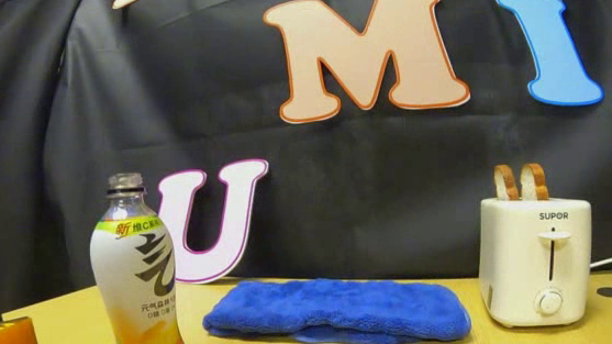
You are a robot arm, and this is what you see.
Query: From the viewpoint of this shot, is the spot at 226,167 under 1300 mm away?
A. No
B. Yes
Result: B
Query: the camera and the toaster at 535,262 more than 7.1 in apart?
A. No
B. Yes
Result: B
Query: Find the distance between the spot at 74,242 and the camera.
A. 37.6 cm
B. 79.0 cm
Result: B
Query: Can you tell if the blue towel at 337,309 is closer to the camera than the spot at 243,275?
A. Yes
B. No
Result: A
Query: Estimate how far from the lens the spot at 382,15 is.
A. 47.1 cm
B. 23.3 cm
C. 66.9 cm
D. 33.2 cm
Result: C
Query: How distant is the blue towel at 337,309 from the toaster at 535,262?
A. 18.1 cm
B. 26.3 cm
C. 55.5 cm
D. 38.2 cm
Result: B
